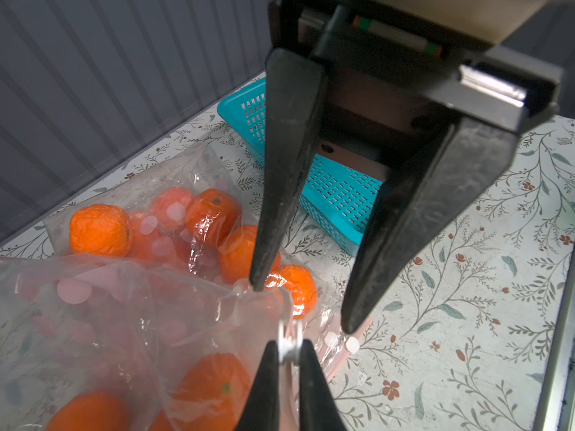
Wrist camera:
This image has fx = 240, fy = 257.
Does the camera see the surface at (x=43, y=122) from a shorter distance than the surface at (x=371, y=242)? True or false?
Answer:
false
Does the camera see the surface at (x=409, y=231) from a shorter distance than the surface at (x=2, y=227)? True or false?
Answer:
true
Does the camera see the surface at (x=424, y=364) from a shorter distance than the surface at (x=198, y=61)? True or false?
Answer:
true
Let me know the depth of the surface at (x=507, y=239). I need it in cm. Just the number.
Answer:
33.8
